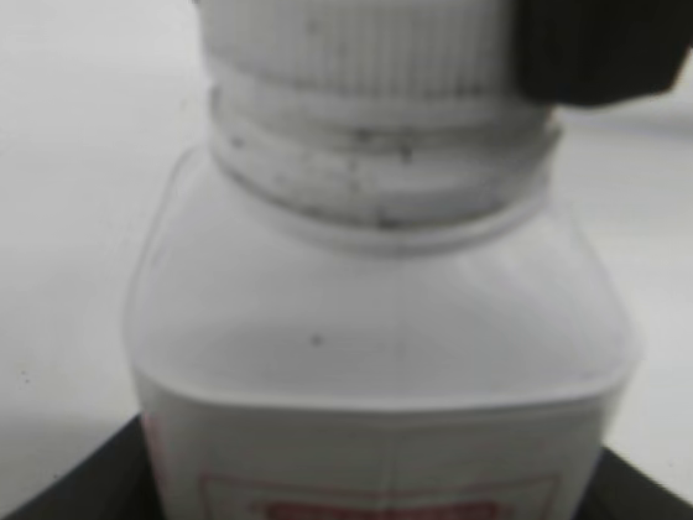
Query: What's the distance from my viewpoint to the surface at (42, 255)?
A) 5.4 inches
B) 8.5 inches
Result: B
Query: Say which is more distant from the camera: the surface at (16, 385) or the surface at (602, 230).
A) the surface at (16, 385)
B) the surface at (602, 230)
Result: B
Query: Estimate depth: the surface at (140, 160).
A) 7.1 inches
B) 3.1 inches
C) 4.7 inches
D) 10.6 inches
Result: D
Query: Distance of the surface at (167, 170) from the lens?
A) 6.3 inches
B) 10.4 inches
Result: B
Query: Which of the surface at (26, 433) and the surface at (30, 110) is the camera farther from?
A) the surface at (30, 110)
B) the surface at (26, 433)
Result: A
Query: How much is the distance from the surface at (26, 433) to the surface at (167, 170)?
A) 11.4 inches
B) 5.3 inches
Result: B
